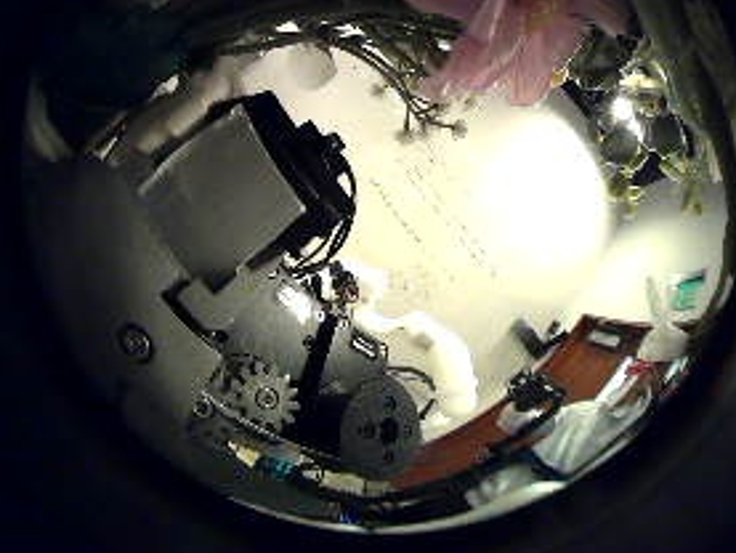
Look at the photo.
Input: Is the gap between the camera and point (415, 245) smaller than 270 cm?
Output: Yes
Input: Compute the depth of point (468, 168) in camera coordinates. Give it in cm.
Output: Somewhere near 110.4 cm.
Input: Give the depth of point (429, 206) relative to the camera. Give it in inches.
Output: Estimated at 46.3 in.
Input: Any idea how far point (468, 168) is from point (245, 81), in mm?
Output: 2152 mm
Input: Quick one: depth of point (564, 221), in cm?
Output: 111.2 cm from the camera.
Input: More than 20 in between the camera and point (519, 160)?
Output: Yes
